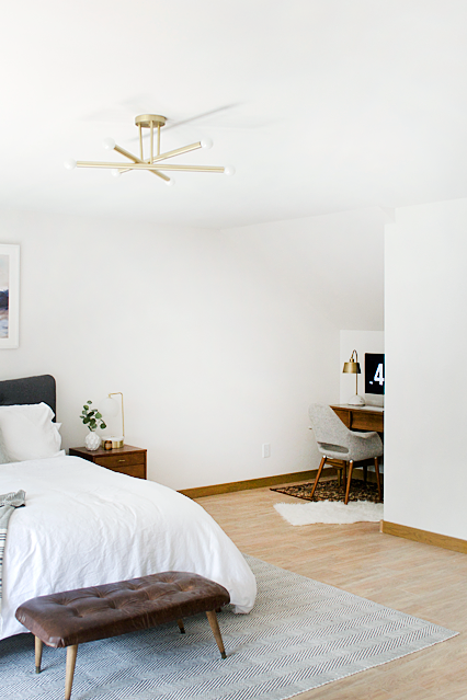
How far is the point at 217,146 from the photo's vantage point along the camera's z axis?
3.66m

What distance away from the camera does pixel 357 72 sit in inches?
103

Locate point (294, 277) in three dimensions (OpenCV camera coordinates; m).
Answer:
(0.60, -0.73, 7.14)

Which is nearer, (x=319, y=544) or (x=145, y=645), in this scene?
(x=145, y=645)

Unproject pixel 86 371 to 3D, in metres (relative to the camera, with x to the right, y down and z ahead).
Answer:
(-1.24, 0.18, 5.97)

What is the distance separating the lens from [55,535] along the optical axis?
134 inches

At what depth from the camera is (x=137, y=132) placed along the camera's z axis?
341 cm

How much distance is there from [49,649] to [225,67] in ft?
9.06

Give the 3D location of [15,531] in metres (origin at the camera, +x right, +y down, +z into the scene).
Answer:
(-1.02, 0.85, 3.34)

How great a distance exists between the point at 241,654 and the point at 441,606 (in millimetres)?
1287

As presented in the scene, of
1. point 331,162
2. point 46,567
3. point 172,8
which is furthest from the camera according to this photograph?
point 331,162

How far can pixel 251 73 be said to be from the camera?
2.63 metres

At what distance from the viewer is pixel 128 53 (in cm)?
243

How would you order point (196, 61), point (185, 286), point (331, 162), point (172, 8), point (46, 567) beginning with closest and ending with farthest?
point (172, 8), point (196, 61), point (46, 567), point (331, 162), point (185, 286)

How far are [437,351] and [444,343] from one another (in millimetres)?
78

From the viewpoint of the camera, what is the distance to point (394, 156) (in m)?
3.83

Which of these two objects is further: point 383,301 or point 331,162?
point 383,301

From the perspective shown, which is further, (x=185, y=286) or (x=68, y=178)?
(x=185, y=286)

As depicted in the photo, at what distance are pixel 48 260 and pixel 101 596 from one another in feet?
10.7

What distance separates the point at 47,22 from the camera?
7.14 feet

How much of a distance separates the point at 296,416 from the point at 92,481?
3.54 meters

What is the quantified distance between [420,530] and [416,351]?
1.29 m

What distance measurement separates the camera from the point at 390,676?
325 cm
